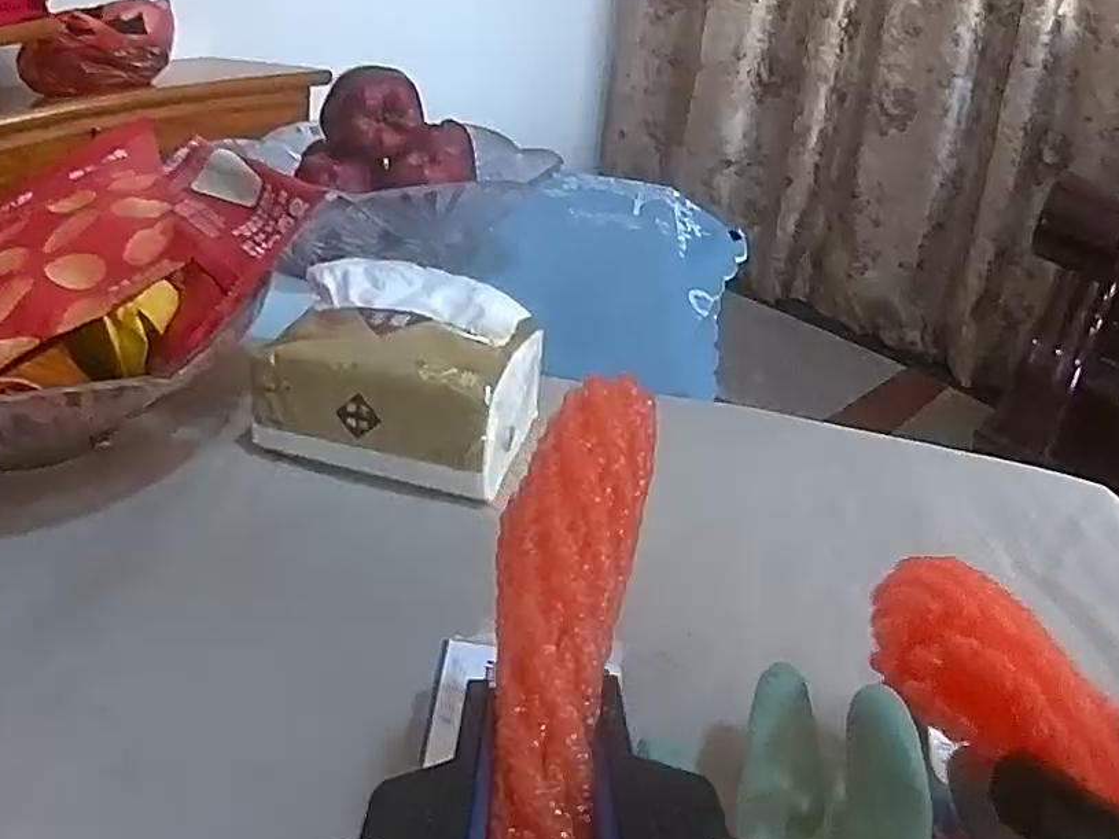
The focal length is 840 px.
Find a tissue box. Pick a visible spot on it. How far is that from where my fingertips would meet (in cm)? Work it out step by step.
Where the fingertips would meet: at (537, 705), depth ≈ 13.1 cm
Tissue box: at (374, 390), depth ≈ 34.7 cm
Forward = object depth − fingertip depth = 34.7 − 13.1 = 21.6 cm
Right of the fingertips ≈ -6.9 cm
Down from the fingertips ≈ -7.5 cm
Distance = √(forward² + right² + down²) = √(21.6² + (-6.9)² + (-7.5)²) = 23.9 cm
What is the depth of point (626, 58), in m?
2.215
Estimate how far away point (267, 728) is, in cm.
24.9
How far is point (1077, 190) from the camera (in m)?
0.953
